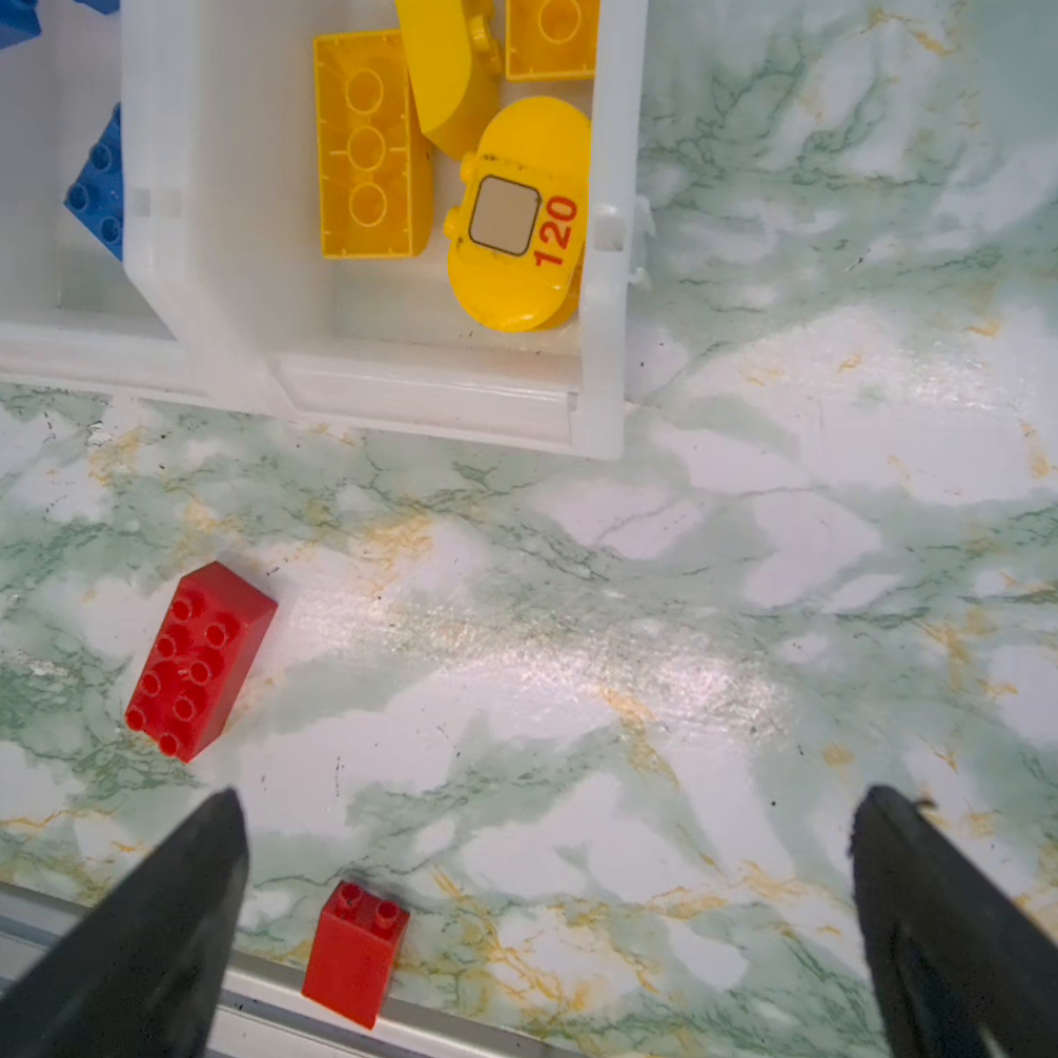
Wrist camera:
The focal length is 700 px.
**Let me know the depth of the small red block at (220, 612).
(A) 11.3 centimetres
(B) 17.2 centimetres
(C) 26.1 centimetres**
C

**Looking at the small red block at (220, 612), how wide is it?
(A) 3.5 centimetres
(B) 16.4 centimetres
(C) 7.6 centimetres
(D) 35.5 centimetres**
A

